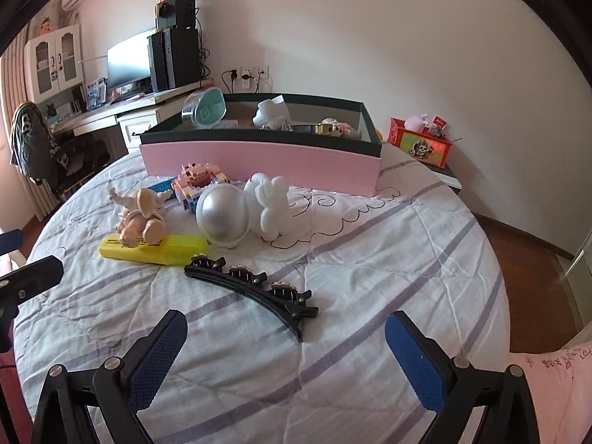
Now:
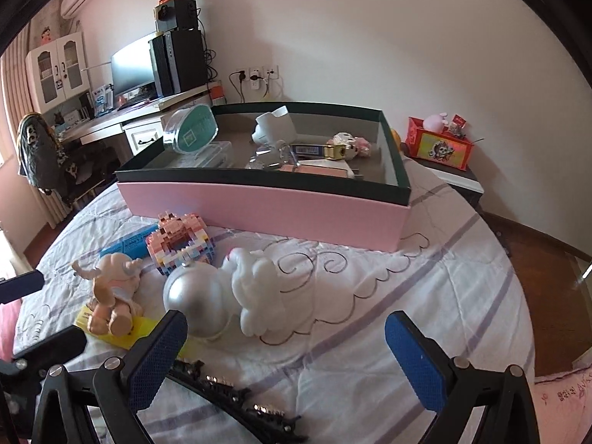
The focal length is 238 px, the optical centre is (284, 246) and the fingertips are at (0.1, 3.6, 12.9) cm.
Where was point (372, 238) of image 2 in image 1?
[353, 187]
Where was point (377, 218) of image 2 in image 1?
[356, 169]
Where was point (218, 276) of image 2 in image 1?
[242, 193]
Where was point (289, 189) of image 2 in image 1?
[290, 144]
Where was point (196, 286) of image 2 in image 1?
[226, 197]
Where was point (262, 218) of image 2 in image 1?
[268, 169]
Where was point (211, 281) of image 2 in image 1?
[238, 194]
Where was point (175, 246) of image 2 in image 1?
[198, 185]
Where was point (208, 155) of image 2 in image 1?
[221, 127]
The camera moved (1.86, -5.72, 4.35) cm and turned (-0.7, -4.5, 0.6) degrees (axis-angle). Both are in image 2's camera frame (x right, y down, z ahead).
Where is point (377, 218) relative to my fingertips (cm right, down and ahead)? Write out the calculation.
Same point in image 1: (356, 169)
Lens distortion: too large to triangulate
Estimated depth ≈ 15.4 cm
Right of the camera ≈ 6.4 cm
Down from the camera ≈ -1.9 cm
From the fingertips = (right, down, depth) - fingertips = (6.4, -1.9, 15.4) - (0.1, 3.6, 12.9) = (6.3, -5.5, 2.5) cm
Between the fingers? no
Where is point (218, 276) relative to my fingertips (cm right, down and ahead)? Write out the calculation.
Same point in image 1: (242, 193)
Lens distortion: small
Without the rotation = (242, 193) rotated by (0.7, 4.5, -0.6) degrees = (260, 191)
Shift in y = 191 - 276 = -85 px
Pixels from centre = 191 - 246 = -55 px
Depth = (focal length · move down - pixels from centre · move ahead) / shift = (238 · (-5.72) - (-55) · 4.35) / (-85) = (-1361.36 - (-239.25)) / (-85) = -1122.11 / (-85) = 13.2 cm
Right of the camera ≈ -3.8 cm
Down from the camera ≈ 1.8 cm
From the fingertips = (right, down, depth) - fingertips = (-3.8, 1.8, 13.2) - (0.1, 3.6, 12.9) = (-3.9, -1.8, 0.3) cm
Between the fingers? maybe
